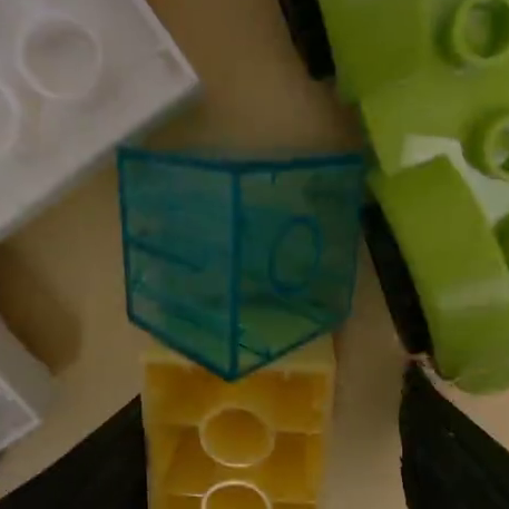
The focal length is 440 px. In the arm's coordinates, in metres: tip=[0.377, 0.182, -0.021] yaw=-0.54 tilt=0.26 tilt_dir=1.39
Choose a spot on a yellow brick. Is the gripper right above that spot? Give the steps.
Yellow brick: pixel (238, 441)
Where the gripper would land: (285, 403)
Error right in the image: about -0.006 m
Error up in the image: about 0.006 m, ignoring height (the point only appears below the landing spot because of the viewpoint)
Image right, in the arm's axes = (cos(yaw), sin(yaw)) = (cos(-0.54), sin(-0.54)) = (0.858, -0.514)
Image up, in the arm's axes = (-sin(yaw), cos(yaw)) = (0.514, 0.858)
Move = error right * image right + error up * image up = -0.006 * (0.858, -0.514) + 0.006 * (0.514, 0.858) = (-0.002, 0.008) m
Goal = tip + move = (0.377, 0.182) + (-0.002, 0.008) = (0.375, 0.190) m
Length of the move = sqrt((-0.002)^2 + 0.008^2) = 0.008 m
Lined up (within 0.02 m)? 0.008 < 0.02, so yes
